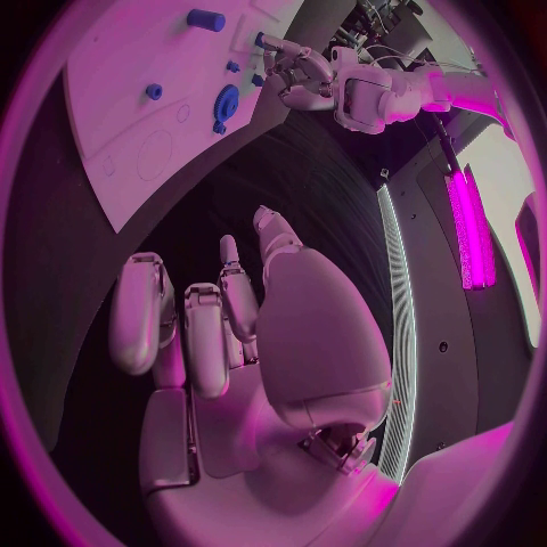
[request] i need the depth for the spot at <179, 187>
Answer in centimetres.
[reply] Somewhere near 26.0cm.
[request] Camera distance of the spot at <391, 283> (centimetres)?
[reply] Maybe 132.6cm.
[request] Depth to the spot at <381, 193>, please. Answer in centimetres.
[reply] It's 218.2cm away.
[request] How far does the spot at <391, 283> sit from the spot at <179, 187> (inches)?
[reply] The distance is about 72.5in.
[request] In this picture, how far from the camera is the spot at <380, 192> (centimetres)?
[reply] Around 222.8cm.
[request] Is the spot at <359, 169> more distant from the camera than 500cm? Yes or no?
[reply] No
